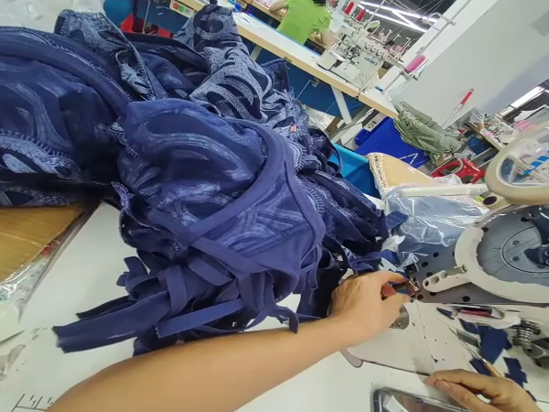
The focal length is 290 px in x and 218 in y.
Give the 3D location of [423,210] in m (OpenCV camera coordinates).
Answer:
(0.257, 0.013, 0.529)

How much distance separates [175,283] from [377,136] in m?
2.720

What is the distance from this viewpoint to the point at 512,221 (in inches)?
11.26

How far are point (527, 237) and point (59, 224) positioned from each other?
1.339 ft

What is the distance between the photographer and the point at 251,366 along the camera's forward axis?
0.166 m

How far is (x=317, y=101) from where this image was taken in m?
2.058

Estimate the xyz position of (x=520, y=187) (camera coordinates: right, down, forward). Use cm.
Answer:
(21.0, -1.9, 26.9)

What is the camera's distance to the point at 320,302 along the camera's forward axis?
33.7 cm

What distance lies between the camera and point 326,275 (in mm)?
370

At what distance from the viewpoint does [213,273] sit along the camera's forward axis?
6.50 inches

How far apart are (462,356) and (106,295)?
1.470 feet

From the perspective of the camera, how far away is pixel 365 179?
85.3 cm

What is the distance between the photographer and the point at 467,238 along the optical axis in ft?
0.953

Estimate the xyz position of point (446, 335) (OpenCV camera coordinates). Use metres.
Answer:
(0.239, 0.237, 0.390)

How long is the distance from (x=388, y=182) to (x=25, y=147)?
691 millimetres

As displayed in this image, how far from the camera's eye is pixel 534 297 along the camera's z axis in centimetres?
21.9

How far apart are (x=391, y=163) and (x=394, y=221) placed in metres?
0.371

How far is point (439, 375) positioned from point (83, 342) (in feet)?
1.146
